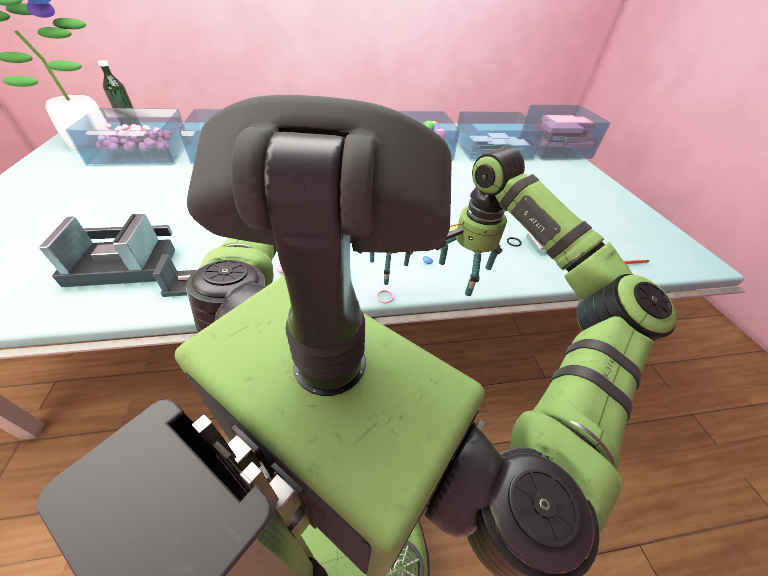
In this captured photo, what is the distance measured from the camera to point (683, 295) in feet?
3.944

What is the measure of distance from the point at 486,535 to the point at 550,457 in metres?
0.089

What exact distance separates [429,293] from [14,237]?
1438mm

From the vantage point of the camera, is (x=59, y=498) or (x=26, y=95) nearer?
(x=59, y=498)

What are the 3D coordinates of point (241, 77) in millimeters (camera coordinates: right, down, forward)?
(-1115, -1647, 2612)

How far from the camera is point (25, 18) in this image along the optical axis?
220.1 cm

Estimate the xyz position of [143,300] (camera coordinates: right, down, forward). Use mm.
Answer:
(-709, 37, 984)

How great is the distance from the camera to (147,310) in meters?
0.958

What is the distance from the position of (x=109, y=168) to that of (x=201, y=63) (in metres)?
1.504

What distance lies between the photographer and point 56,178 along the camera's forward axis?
144.7 cm

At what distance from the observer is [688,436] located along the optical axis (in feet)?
5.081

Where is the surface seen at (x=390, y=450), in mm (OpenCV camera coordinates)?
(5, 132, 271)

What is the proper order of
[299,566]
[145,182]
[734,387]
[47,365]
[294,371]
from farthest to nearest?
[734,387] > [47,365] > [145,182] > [299,566] > [294,371]

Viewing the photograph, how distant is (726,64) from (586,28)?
1138mm

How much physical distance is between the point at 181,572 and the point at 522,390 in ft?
5.666

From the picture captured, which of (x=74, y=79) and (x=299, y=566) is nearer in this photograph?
(x=299, y=566)

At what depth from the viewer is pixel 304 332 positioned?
247mm

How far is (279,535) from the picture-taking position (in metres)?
0.267

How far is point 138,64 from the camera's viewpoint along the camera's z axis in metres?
2.457

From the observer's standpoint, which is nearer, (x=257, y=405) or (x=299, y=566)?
(x=257, y=405)

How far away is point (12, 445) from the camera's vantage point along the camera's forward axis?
1361 mm

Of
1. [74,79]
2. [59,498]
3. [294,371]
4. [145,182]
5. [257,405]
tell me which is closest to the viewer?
[59,498]

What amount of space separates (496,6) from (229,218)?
3.291 metres
